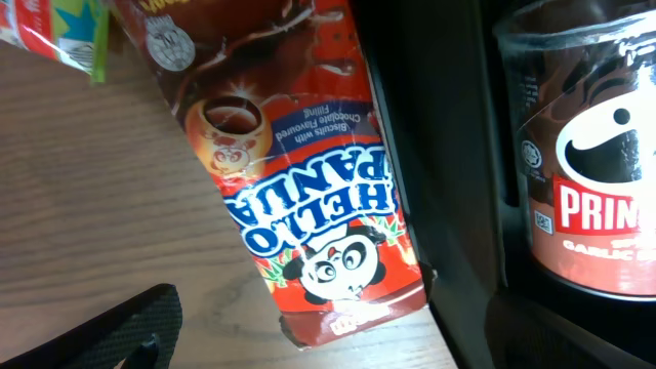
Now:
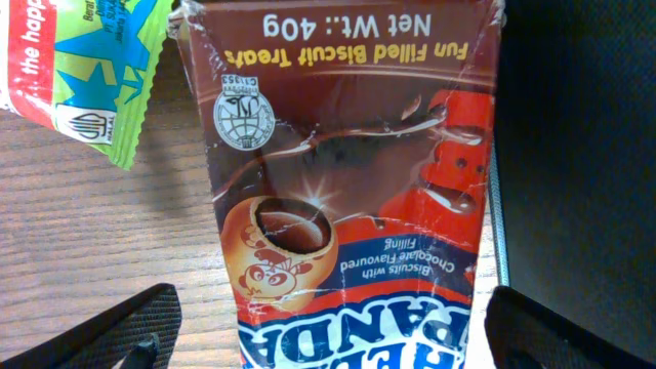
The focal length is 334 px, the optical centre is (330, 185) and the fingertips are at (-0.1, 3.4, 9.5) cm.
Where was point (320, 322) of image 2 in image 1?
[277, 181]
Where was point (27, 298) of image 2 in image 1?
[43, 217]
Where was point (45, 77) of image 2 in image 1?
[45, 15]
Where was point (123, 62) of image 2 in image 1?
out of view
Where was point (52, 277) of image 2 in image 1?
[63, 197]
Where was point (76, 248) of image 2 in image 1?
[80, 171]
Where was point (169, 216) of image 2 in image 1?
[157, 138]
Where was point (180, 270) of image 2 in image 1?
[171, 184]
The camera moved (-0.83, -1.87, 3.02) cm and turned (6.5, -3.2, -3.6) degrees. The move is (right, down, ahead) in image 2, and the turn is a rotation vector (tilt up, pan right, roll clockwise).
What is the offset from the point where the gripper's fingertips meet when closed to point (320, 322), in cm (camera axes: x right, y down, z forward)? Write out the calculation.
Same point in image 1: (277, 181)
Lens distortion: small
With the camera's turn undone = (277, 181) rotated by (-6.5, 3.2, 3.6) degrees = (295, 216)
Parallax in y = 216 − 322 = -106 px
Pixels from centre = 216 − 185 = 31 px
Depth = (focal length × move down − pixels from centre × move ahead) ÷ parallax = (334 × (-1.87) − 31 × 3.02) ÷ (-106) = (-624.58 − 93.62) ÷ (-106) = -718.2 ÷ (-106) = 6.8 cm
Right of the camera = (x − centre x) × depth ÷ focal length = (320 − 330) × 6.8 ÷ 334 = -0.2 cm
Down from the camera = (y − centre y) × depth ÷ focal length = (322 − 185) × 6.8 ÷ 334 = 2.8 cm
Offset = (right, down, depth) − fingertips = (-0.2, 2.8, 6.8) − (-0.1, 3.4, 9.5) = (-0.1, -0.6, -2.7) cm
Would closing now pinch that exact spot? maybe
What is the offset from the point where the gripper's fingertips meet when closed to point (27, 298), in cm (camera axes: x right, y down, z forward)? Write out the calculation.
Same point in image 1: (43, 217)
Lens distortion: small
With the camera's turn undone = (43, 217) rotated by (-6.5, 3.2, 3.6) degrees = (68, 236)
Parallax in y = 236 − 298 = -62 px
Pixels from centre = 236 − 185 = 51 px
Depth = (focal length × move down − pixels from centre × move ahead) ÷ parallax = (334 × (-1.87) − 51 × 3.02) ÷ (-62) = (-624.58 − 154.02) ÷ (-62) = -778.6 ÷ (-62) = 12.6 cm
Right of the camera ≈ -11.6 cm
Down from the camera ≈ 4.4 cm
Offset = (right, down, depth) − fingertips = (-11.6, 4.4, 12.6) − (-0.1, 3.4, 9.5) = (-11.5, 1.0, 3.1) cm
Would closing now pinch that exact spot? no
